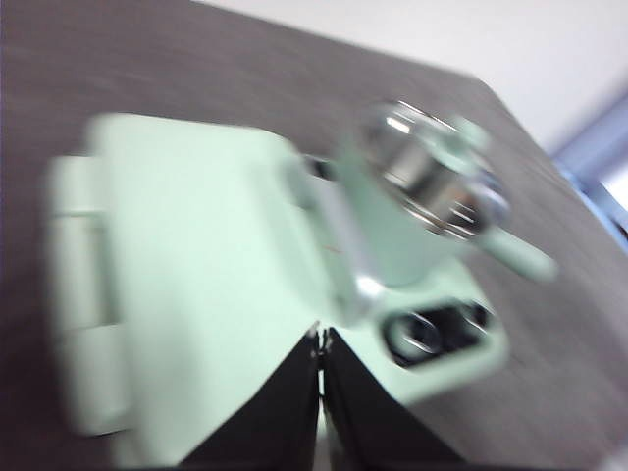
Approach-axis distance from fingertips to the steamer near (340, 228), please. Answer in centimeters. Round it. Approximately 18 cm.
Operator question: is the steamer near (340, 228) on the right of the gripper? Yes.
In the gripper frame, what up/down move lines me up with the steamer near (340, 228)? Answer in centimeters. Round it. Down by 3 cm.
